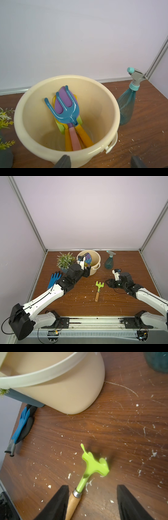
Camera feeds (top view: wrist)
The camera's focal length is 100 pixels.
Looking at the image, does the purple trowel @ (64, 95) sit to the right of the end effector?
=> no
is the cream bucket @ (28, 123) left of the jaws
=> yes
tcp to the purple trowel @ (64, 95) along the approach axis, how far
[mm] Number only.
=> 201
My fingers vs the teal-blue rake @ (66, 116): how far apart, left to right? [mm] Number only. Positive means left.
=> +91
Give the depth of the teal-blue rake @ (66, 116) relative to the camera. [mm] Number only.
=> 288
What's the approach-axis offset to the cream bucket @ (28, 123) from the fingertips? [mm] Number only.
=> 96
